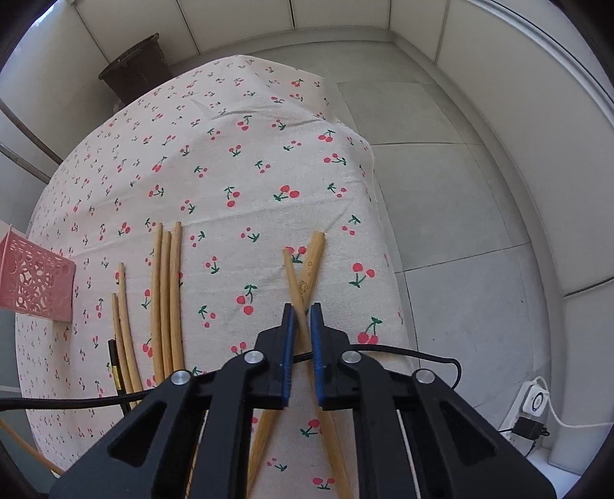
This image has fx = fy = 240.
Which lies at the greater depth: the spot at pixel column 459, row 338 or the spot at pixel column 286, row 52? The spot at pixel column 286, row 52 is farther.
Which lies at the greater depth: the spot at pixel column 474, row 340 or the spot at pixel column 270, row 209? The spot at pixel column 474, row 340 is farther.
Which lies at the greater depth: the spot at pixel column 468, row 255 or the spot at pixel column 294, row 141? The spot at pixel column 468, row 255 is farther.
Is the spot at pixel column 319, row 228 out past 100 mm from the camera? yep
